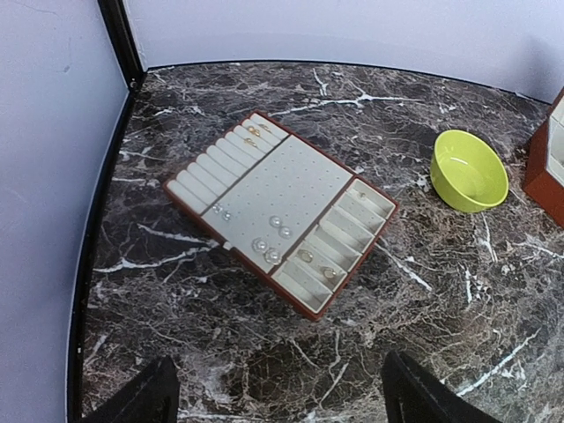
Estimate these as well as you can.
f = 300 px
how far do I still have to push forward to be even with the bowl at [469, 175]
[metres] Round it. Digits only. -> 0.28
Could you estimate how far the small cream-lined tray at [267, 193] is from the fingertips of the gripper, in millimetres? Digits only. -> 232
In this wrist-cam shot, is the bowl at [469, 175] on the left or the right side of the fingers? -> right
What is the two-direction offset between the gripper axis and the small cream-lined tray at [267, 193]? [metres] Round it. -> 0.01 left; 0.02 down
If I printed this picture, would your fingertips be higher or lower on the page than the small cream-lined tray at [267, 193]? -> lower
